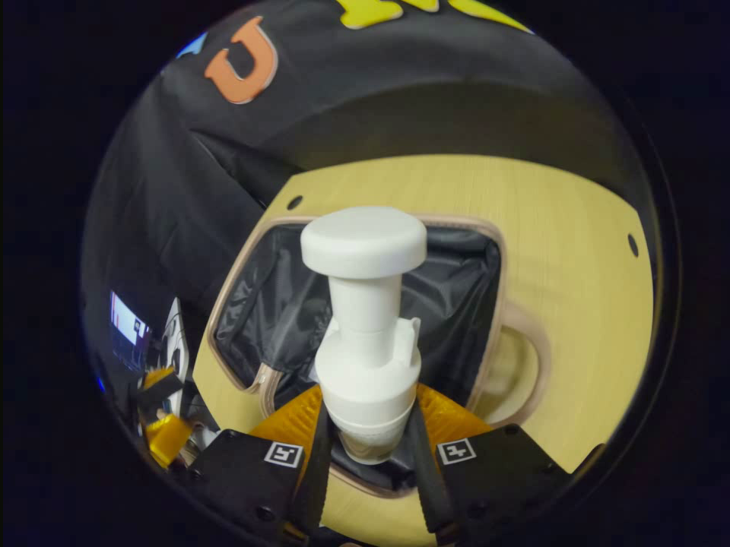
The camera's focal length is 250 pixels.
The white pump bottle at (366, 334) has a depth from the camera of 7 cm.
Pixel (440, 427) has a depth from the camera of 8 cm.
Pixel (347, 320) has a depth from the camera of 7 cm.
Pixel (198, 210) has a depth from the camera of 69 cm.
Pixel (303, 146) has a depth from the camera of 57 cm.
